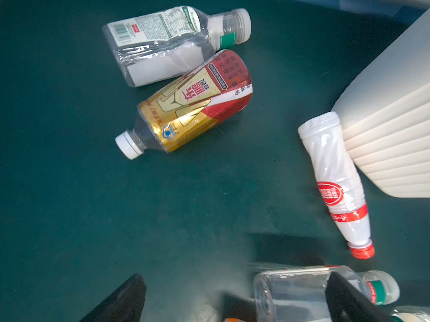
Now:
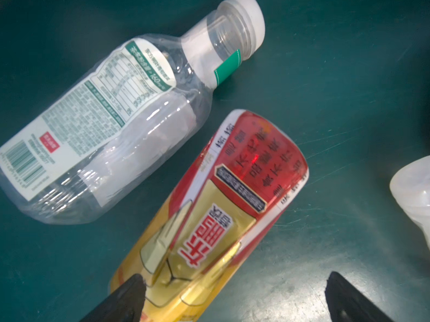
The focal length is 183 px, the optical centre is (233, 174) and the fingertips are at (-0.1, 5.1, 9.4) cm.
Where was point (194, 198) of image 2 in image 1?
[195, 73]
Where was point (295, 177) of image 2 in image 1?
[244, 82]
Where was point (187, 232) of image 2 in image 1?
[187, 85]
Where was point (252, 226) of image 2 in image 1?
[218, 94]
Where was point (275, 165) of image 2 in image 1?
[235, 72]
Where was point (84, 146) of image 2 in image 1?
[150, 36]
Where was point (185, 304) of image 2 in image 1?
[176, 116]
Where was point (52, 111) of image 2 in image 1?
[140, 18]
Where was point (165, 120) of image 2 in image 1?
[190, 43]
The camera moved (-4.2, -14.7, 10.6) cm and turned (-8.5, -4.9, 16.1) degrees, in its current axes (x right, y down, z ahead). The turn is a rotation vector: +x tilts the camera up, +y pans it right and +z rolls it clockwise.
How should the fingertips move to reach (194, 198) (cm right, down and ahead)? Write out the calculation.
In image 1: (195, 73)
Lens distortion: small, but non-square pixels can throw off triangulation
Depth ≈ 10.8 cm
Right of the camera = (x - centre x) · depth / focal length = (194 - 233) · 10.8 / 183 = -2.3 cm
Down from the camera = (y - centre y) · depth / focal length = (198 - 174) · 10.8 / 183 = 1.4 cm
Offset = (right, down, depth) - fingertips = (-2.3, 1.4, 10.8) - (-0.1, 5.1, 9.4) = (-2.2, -3.7, 1.4) cm
If I closed now, would that point be between the fingertips? no
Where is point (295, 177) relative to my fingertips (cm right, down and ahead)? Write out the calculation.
In image 1: (244, 82)
Lens distortion: small, but non-square pixels can throw off triangulation
Depth ≈ 10.7 cm
Right of the camera = (x - centre x) · depth / focal length = (295 - 233) · 10.7 / 183 = 3.6 cm
Down from the camera = (y - centre y) · depth / focal length = (177 - 174) · 10.7 / 183 = 0.2 cm
Offset = (right, down, depth) - fingertips = (3.6, 0.2, 10.7) - (-0.1, 5.1, 9.4) = (3.7, -4.9, 1.3) cm
If I closed now, would that point be between the fingertips? no
